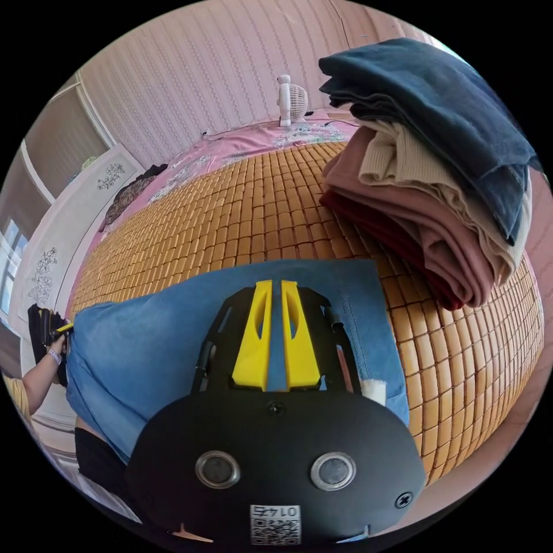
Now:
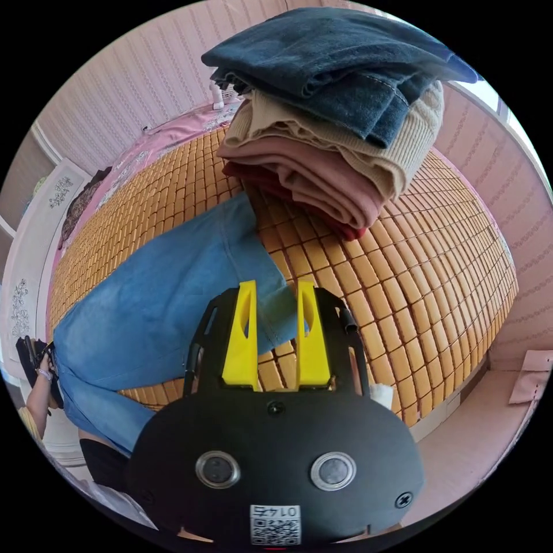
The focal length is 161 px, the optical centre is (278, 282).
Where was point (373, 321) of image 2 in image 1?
[450, 388]
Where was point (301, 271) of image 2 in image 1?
[404, 335]
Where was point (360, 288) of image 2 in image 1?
[447, 357]
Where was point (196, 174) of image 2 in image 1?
[275, 194]
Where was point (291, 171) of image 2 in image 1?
[439, 240]
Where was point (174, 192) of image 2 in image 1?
[250, 208]
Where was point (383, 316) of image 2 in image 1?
[458, 383]
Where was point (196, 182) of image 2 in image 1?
[277, 203]
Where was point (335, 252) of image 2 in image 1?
[432, 317]
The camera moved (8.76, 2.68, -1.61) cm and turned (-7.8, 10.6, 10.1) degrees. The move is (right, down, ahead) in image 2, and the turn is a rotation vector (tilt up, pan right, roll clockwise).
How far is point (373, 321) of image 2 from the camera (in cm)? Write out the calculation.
In image 1: (450, 388)
Lens distortion: too large to triangulate
Depth ~ 15.4 cm
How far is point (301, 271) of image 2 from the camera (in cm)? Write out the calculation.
In image 1: (404, 335)
Lens distortion: too large to triangulate
Depth ~ 18.1 cm
